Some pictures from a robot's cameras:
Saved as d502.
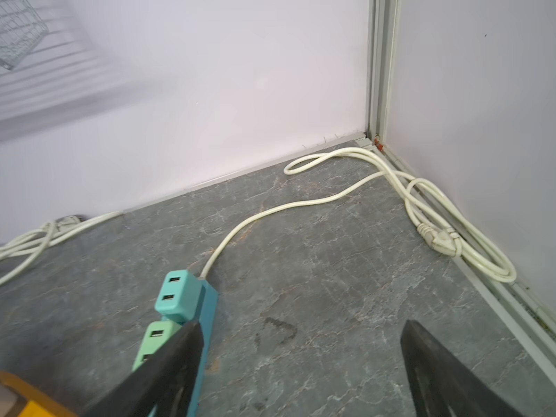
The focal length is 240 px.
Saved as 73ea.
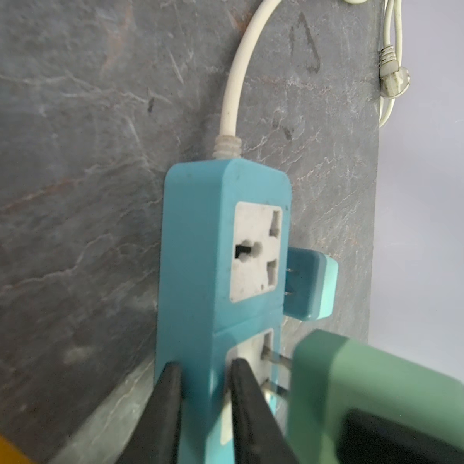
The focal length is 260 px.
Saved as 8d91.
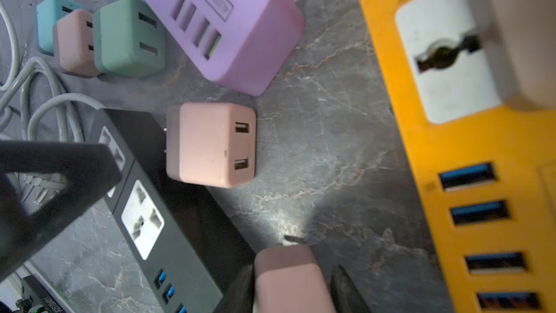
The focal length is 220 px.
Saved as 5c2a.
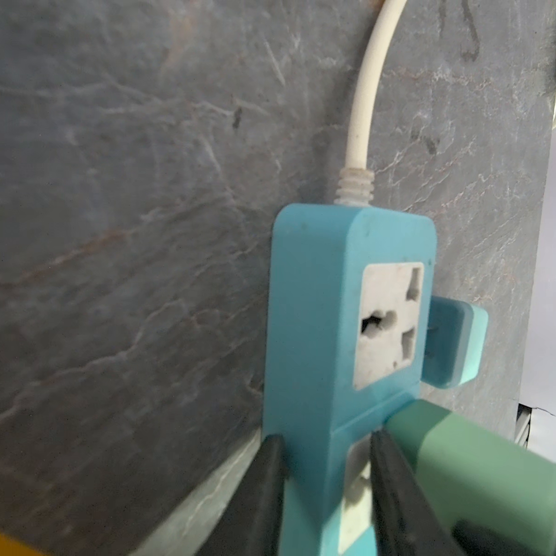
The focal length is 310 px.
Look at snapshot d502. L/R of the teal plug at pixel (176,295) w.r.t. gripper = Left.
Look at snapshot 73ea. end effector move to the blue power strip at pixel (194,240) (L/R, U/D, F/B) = 0.1 cm to the left, 4.3 cm up, 1.8 cm forward.
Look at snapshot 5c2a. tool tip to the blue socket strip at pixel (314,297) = 4.6 cm.
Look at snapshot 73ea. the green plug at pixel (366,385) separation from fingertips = 5.4 cm.
